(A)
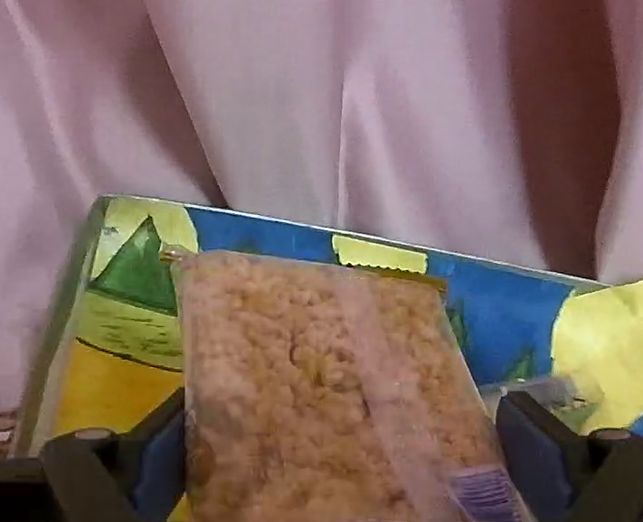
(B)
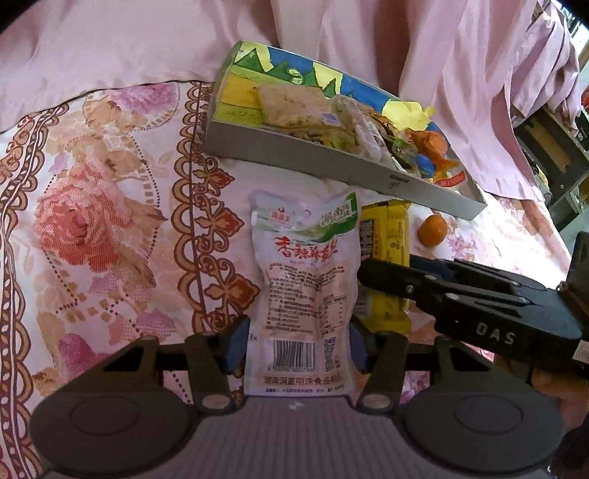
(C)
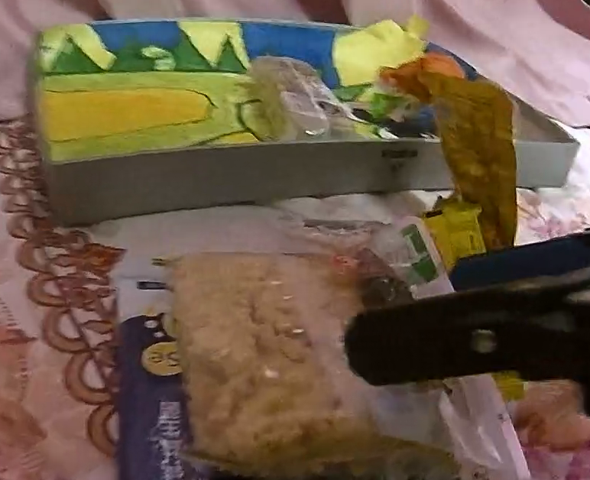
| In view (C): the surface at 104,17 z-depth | 45 cm. |
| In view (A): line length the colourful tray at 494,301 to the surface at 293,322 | 24 cm. |
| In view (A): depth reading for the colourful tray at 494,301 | 37 cm. |
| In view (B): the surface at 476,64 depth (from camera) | 36 cm. |
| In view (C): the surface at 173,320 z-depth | 21 cm. |
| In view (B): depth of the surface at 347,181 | 26 cm. |
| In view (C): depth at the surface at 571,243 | 20 cm. |
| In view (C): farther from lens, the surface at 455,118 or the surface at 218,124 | The surface at 218,124. |
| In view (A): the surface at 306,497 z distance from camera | 12 cm. |
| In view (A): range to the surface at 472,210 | 39 cm. |
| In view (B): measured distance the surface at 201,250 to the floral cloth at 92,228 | 8 cm. |
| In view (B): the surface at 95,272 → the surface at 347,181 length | 23 cm. |
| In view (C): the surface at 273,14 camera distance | 53 cm. |
